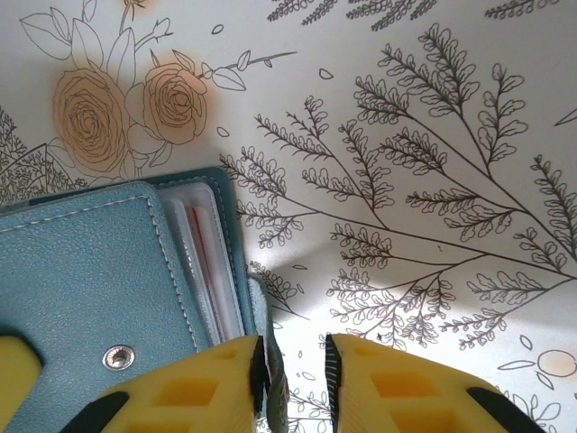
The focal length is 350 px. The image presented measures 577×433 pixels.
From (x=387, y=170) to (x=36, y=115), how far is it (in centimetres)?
14.2

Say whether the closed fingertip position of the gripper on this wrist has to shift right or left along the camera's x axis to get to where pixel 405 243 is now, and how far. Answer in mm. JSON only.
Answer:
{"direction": "right", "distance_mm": 32}

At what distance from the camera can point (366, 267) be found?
109 millimetres

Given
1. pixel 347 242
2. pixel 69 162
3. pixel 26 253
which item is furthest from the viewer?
pixel 69 162

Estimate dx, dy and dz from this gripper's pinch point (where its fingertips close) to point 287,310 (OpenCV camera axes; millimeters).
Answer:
(-3, -2, 32)

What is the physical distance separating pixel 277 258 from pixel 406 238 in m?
0.043

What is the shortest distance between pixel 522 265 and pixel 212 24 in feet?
0.363

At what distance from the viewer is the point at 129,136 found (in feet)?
0.421

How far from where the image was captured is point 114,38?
0.118 meters

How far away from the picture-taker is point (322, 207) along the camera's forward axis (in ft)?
0.356

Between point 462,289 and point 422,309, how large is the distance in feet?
0.044

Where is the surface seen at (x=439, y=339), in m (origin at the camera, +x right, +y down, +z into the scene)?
(0.046, 0.038, 0.107)

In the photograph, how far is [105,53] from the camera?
0.121 m

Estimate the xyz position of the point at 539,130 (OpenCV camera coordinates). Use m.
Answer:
(0.059, -0.020, 0.082)

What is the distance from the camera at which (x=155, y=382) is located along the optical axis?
0.066m

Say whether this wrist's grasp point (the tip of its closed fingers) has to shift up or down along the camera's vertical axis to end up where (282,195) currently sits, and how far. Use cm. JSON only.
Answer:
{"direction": "up", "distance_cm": 4.2}

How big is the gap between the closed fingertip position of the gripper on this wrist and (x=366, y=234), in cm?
3.9

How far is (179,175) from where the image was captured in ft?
0.405

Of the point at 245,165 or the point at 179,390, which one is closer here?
the point at 179,390

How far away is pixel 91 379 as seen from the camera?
10.4 cm

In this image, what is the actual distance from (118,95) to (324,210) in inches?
3.31

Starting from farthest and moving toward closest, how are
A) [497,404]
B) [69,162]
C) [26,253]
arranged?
[69,162] > [26,253] > [497,404]

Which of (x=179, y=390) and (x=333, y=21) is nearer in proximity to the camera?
(x=179, y=390)

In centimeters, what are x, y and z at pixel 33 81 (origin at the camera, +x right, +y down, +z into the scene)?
(-10.2, -5.3, 13.8)

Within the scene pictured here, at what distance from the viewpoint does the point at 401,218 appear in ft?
0.330

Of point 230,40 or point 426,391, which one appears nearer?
point 426,391

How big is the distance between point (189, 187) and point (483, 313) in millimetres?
91
